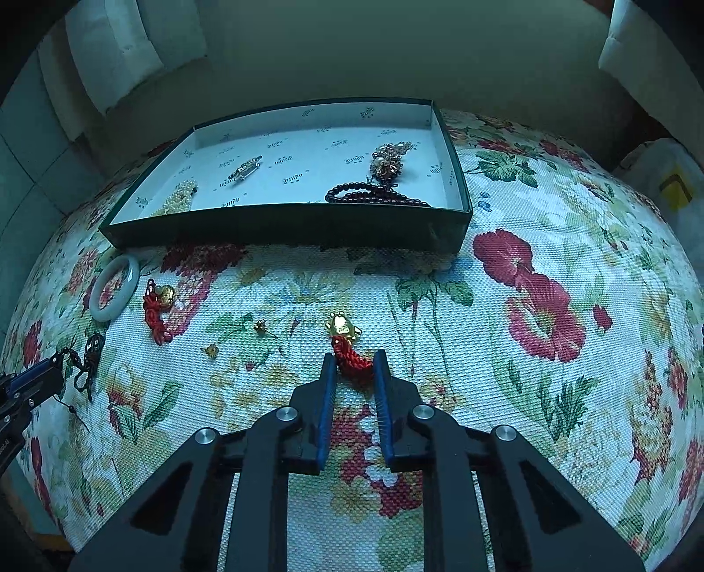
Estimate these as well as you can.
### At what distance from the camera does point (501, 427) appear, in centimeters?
around 6.6 centimeters

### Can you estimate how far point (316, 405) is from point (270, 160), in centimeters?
around 24.8 centimeters

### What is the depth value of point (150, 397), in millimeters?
around 123 millimeters

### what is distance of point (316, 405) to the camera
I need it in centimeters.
around 8.7 centimeters

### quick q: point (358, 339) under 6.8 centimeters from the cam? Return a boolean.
false

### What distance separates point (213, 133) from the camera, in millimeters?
around 293 millimeters

